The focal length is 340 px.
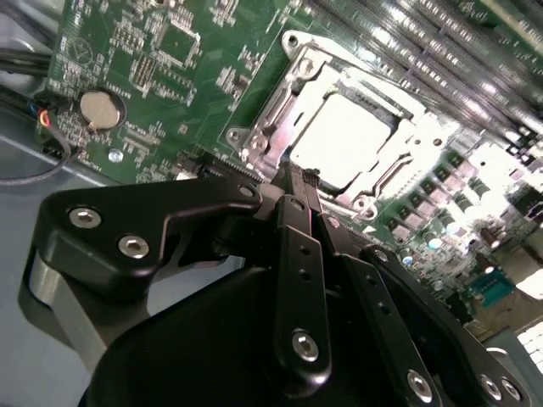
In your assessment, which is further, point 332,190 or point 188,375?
point 332,190

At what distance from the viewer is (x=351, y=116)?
16.7 cm

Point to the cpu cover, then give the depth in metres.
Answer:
[271, 119], 0.170 metres

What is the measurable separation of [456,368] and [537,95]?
0.15m

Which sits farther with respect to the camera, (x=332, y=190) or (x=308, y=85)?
(x=332, y=190)

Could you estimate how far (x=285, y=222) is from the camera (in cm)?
10.6

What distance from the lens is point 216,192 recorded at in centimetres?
10.4

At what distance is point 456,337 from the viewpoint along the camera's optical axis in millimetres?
89

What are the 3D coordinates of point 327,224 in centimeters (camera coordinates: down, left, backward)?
(0.8, -2.2, -12.7)

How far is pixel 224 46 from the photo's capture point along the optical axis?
15.8cm

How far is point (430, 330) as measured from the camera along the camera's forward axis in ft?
0.31

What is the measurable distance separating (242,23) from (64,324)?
0.14 m

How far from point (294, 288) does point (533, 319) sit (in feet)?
0.69

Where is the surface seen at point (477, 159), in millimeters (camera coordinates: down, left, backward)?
(-23, -115, -186)

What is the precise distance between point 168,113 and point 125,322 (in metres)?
0.13

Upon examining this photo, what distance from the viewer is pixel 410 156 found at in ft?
0.59

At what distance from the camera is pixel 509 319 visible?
216 mm

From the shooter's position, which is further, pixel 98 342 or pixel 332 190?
pixel 332 190
